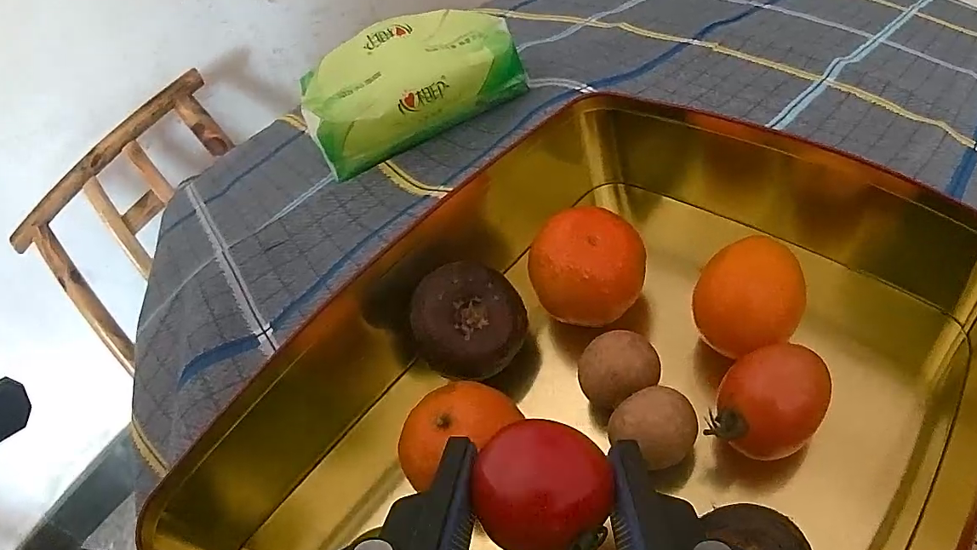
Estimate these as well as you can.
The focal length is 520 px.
Q1. With a single light equally far from each, which of the red tomato at column 539, row 479 or the green tissue pack would shade a tinier patch of the surface behind it?
A1. The red tomato

Q2. If the photo were a map with north at the top, would the red tomato at column 539, row 479 be south of the green tissue pack?
A2. Yes

Q3. Judging sizes from this photo as if everything were the same distance away, would you underestimate or overestimate the size of the green tissue pack relative to the red tomato at column 539, row 479?
A3. Underestimate

Q4. Moving your eyes upward from the bottom of the picture, which do you hit first: the green tissue pack or the red tomato at column 539, row 479?
A4. The red tomato

